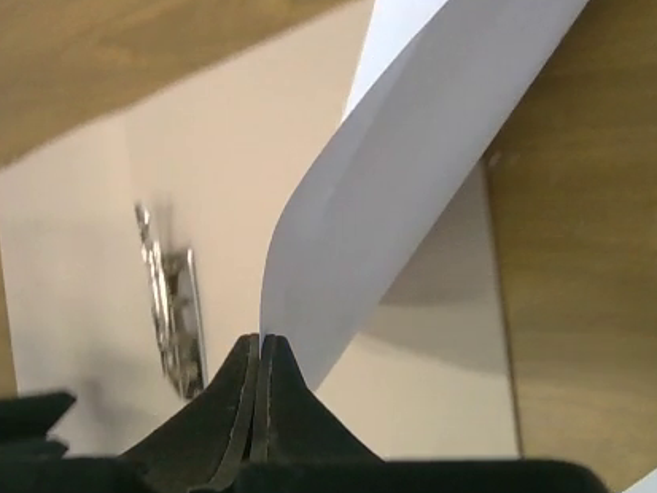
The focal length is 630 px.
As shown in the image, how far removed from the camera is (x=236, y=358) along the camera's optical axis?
0.123m

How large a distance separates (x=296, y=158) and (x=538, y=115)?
0.128 metres

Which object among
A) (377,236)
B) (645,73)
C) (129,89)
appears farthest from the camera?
(129,89)

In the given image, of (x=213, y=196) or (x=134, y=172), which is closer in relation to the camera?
(x=213, y=196)

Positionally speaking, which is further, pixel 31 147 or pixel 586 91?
pixel 31 147

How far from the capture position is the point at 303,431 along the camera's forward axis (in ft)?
0.283

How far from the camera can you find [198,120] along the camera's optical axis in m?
0.383

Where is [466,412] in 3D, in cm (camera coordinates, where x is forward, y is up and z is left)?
(27.9, -7.4, -6.1)

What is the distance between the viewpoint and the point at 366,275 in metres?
0.200

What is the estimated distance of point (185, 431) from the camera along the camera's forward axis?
0.086m

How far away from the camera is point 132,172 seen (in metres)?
0.430

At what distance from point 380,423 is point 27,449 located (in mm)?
272

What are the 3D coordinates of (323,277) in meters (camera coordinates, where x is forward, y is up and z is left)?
(0.199, -0.010, 0.002)

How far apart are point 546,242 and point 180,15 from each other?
26.5cm

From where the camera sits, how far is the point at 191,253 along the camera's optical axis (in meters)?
0.394

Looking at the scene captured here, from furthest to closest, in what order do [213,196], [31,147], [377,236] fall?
[31,147], [213,196], [377,236]

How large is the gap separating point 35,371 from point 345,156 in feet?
1.576

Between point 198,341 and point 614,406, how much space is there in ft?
0.802

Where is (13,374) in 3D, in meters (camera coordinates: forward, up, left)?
(0.581, -0.124, 0.305)

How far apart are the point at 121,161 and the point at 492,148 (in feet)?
0.909

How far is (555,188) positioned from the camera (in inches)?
9.83

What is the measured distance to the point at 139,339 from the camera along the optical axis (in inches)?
17.24

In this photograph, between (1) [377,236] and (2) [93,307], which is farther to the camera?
(2) [93,307]
